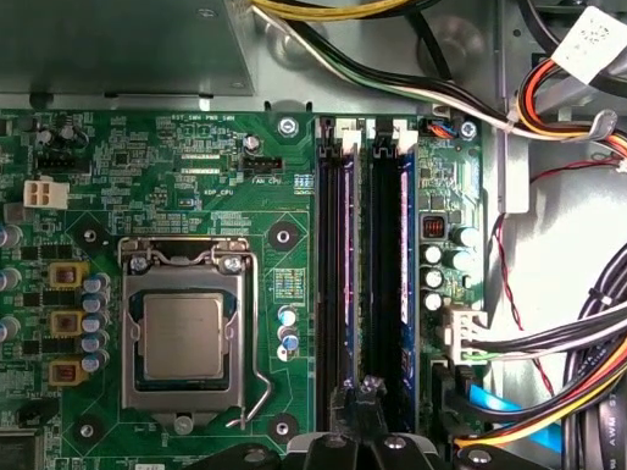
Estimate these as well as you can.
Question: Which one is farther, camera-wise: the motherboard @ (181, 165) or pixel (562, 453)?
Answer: The motherboard @ (181, 165) sits farther back.

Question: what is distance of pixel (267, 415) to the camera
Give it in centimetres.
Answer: Pixel (267, 415) sits about 19.1 cm away.

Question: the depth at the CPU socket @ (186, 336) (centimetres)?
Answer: 18.4 cm from the camera.

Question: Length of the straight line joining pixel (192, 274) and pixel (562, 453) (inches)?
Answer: About 5.5 in.

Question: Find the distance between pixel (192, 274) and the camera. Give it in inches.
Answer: The camera is 7.3 in from pixel (192, 274).

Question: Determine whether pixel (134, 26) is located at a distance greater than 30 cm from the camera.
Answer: no

